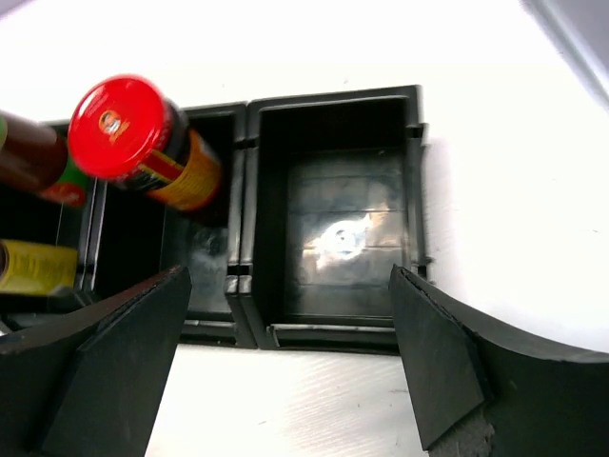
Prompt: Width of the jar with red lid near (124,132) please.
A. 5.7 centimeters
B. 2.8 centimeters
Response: A. 5.7 centimeters

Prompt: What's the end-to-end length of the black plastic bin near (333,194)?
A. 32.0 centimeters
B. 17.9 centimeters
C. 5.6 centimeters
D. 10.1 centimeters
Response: B. 17.9 centimeters

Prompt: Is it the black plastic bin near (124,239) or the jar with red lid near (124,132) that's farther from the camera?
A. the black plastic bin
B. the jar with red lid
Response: A. the black plastic bin

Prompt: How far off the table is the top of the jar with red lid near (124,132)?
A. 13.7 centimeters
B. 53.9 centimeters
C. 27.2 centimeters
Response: A. 13.7 centimeters

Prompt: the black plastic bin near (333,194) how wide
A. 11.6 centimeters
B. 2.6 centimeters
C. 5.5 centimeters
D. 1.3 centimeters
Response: A. 11.6 centimeters

